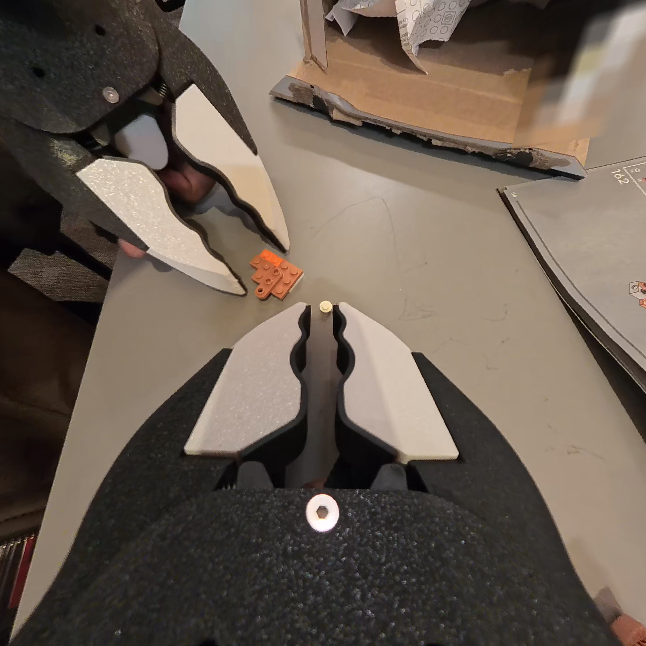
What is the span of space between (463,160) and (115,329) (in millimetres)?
281

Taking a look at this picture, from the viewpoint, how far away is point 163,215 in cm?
14.0

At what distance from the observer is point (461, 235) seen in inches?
7.41

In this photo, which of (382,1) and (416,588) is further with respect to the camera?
(382,1)

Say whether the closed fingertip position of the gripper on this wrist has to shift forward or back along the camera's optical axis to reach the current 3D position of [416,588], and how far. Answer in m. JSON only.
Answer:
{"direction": "back", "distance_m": 0.103}

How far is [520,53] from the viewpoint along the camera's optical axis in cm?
24.8

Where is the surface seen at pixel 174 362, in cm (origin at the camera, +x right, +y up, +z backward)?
(-9.2, -2.4, -16.8)

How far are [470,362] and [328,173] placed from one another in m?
0.17

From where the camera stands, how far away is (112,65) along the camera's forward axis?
0.12m

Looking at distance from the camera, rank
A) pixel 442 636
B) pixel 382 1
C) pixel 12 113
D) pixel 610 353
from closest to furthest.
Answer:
pixel 442 636, pixel 12 113, pixel 610 353, pixel 382 1

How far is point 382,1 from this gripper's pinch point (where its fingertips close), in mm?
273

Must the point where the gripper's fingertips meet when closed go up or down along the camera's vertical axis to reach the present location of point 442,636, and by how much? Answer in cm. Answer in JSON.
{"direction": "down", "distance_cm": 5.2}

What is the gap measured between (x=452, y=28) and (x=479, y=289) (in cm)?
24.8

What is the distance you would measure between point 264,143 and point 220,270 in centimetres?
14.3

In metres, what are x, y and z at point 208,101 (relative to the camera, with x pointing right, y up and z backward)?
(-0.058, 0.113, -0.138)

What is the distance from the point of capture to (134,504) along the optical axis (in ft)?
0.18

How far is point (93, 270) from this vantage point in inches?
24.36

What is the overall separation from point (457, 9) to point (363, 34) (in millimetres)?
90

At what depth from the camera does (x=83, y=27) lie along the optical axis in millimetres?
111

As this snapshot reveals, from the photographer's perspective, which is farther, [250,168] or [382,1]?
[382,1]

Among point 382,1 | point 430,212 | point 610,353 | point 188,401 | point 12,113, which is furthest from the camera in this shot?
point 382,1

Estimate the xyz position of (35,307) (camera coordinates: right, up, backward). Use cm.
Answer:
(-21.4, 1.2, -20.2)

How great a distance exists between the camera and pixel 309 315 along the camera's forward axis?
0.12 metres

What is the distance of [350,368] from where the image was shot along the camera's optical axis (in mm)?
90

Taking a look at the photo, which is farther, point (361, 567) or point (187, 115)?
point (187, 115)

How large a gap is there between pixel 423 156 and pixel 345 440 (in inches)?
9.05

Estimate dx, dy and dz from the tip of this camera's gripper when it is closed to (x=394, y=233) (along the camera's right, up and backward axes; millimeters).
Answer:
(51, 55, -48)
